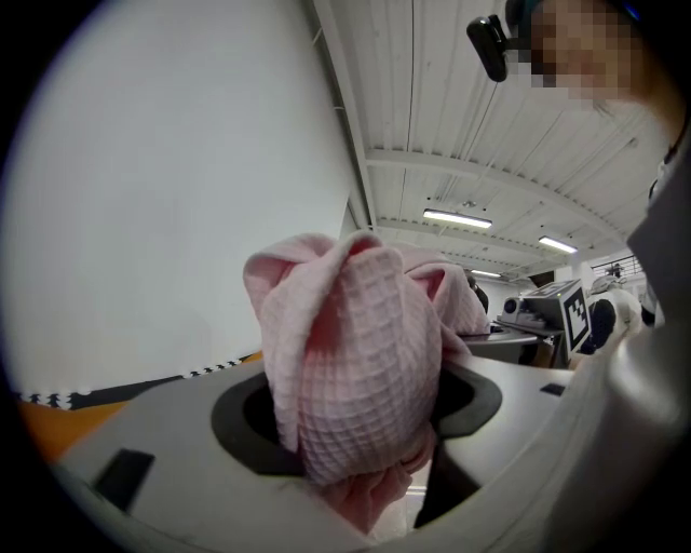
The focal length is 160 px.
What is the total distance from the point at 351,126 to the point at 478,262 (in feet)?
16.516

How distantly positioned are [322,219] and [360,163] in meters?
1.182

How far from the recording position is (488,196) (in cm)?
216.8

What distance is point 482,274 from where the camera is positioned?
14.056 feet

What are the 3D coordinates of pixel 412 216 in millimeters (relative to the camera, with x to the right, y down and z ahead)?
(1485, -1407, 3716)

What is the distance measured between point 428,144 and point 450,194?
119.9 centimetres

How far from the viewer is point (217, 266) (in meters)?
0.620

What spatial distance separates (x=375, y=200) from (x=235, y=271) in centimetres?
329.3

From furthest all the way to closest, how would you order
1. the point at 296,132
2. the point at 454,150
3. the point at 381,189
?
the point at 381,189 > the point at 454,150 > the point at 296,132

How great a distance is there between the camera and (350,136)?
1.833 meters

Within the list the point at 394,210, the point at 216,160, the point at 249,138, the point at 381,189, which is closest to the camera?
the point at 216,160

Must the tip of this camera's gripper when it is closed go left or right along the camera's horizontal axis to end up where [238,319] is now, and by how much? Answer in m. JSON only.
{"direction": "left", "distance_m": 0.629}

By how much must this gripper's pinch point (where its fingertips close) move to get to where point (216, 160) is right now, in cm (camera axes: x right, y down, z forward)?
(-58.9, -54.1, 37.8)

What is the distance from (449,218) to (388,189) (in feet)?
4.301

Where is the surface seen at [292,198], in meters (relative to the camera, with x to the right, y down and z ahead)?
(-0.433, -0.547, 1.070)

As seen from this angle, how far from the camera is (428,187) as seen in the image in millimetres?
2533

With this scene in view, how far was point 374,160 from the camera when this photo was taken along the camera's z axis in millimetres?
1980

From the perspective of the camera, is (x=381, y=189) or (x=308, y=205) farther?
(x=381, y=189)

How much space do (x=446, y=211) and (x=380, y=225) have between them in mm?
1672

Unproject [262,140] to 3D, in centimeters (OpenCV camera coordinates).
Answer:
(-49.5, -74.0, 68.4)

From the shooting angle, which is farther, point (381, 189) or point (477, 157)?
point (381, 189)

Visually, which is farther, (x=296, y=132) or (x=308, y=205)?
(x=308, y=205)

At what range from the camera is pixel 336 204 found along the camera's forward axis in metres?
1.885

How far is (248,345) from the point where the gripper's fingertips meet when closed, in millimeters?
1044

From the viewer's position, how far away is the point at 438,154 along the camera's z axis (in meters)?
1.792

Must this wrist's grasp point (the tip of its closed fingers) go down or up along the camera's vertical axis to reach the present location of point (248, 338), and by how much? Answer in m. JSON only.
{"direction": "down", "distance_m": 0.337}

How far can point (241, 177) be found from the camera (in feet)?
2.100
